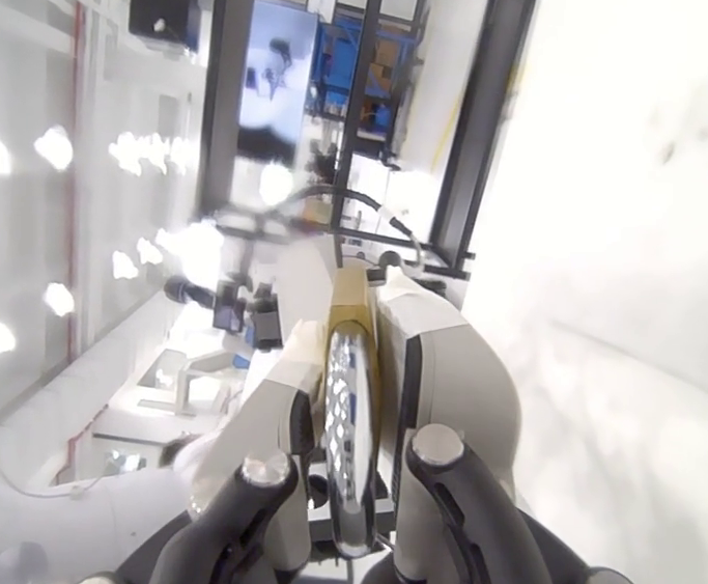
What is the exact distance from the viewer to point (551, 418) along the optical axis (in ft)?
1.145

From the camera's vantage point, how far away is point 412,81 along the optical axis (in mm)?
4517

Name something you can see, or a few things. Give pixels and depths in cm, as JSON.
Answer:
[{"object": "silver shackle", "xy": [344, 439], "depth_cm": 10.1}]

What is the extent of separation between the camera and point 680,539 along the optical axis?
8.40 inches

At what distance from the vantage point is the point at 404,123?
4.573m

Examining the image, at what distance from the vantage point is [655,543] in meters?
0.227

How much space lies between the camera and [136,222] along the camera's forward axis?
5.899m

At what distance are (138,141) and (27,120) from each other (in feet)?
3.504

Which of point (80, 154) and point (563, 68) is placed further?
point (80, 154)

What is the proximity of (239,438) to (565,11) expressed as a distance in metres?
0.500

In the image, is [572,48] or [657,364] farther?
[572,48]

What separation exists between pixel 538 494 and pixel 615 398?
108 mm

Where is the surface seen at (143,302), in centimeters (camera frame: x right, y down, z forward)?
(-254.2, 12.5, 614.5)

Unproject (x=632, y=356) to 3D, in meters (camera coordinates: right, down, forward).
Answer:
(0.162, 0.036, 0.277)

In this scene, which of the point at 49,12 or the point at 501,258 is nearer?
the point at 501,258

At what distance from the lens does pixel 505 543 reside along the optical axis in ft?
0.227

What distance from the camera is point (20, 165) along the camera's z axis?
4.674 meters

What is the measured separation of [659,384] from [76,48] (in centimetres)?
596.8
